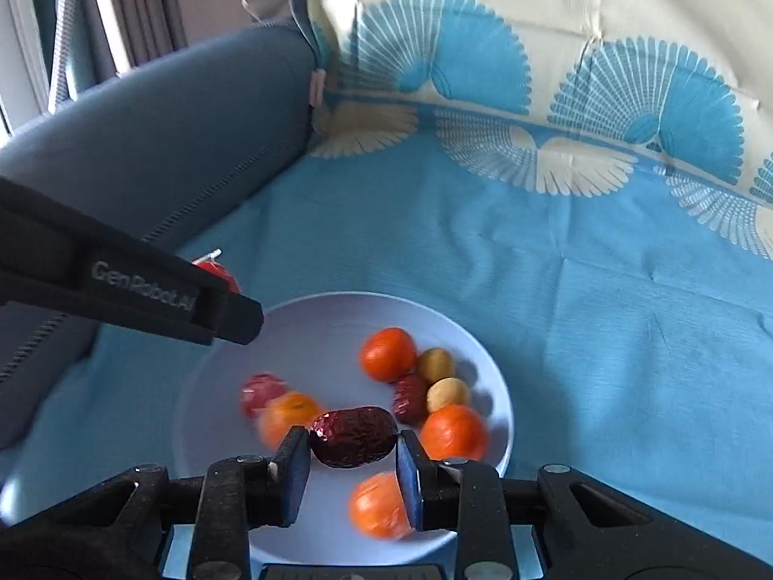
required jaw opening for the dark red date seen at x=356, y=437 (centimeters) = 1.6
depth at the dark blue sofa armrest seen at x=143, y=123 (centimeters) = 36.9
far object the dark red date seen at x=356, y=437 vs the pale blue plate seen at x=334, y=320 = pale blue plate
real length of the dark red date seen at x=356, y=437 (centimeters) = 2.4
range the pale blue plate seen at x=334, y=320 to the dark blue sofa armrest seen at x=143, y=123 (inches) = 10.5
